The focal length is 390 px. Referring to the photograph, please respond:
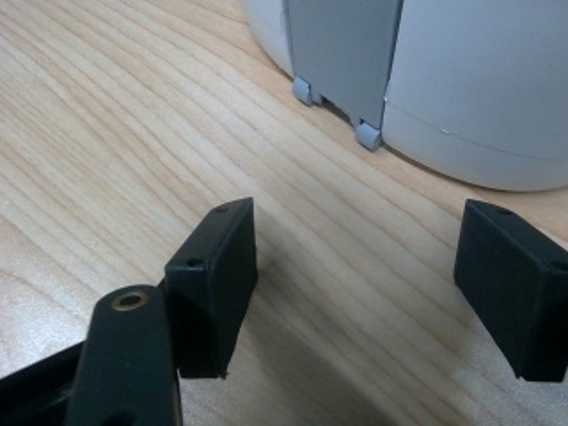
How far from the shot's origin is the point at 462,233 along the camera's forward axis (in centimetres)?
8.7

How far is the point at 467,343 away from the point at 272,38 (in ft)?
0.367

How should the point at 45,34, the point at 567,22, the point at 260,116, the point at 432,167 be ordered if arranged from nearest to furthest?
1. the point at 567,22
2. the point at 432,167
3. the point at 260,116
4. the point at 45,34

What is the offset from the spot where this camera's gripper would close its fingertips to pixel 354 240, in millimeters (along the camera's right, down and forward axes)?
(2, 2, 1)

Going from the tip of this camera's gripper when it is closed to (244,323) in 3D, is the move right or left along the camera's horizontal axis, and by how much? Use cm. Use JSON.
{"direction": "left", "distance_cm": 2.9}

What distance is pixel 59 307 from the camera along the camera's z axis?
0.110 m

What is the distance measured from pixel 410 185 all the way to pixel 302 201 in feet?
0.115

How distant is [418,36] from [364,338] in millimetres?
74

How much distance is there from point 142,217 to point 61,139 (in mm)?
47

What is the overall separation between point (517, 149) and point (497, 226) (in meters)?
0.031

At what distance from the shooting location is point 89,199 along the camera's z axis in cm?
12.8

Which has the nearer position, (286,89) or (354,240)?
(354,240)

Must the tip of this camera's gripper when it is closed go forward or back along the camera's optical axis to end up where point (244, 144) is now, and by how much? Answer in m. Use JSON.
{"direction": "forward", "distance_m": 0.023}

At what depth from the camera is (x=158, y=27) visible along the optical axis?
0.170 metres

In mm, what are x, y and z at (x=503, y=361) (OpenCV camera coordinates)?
(55, 37, 92)

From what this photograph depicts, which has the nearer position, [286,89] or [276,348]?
[276,348]

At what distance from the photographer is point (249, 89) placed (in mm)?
147

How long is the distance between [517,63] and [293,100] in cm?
8.1

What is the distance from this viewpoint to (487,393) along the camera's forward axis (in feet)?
0.292

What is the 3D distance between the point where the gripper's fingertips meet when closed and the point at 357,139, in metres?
0.035

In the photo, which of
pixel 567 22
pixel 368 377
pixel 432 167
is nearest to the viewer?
pixel 567 22

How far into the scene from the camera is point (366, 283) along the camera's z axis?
0.106 meters

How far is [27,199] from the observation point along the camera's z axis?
12.9cm

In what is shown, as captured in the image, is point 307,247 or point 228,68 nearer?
point 307,247

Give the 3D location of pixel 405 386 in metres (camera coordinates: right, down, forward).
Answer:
(0.030, 0.042, 0.092)

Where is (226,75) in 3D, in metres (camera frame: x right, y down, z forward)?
(-0.022, -0.053, 0.152)

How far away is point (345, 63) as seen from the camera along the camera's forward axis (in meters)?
0.108
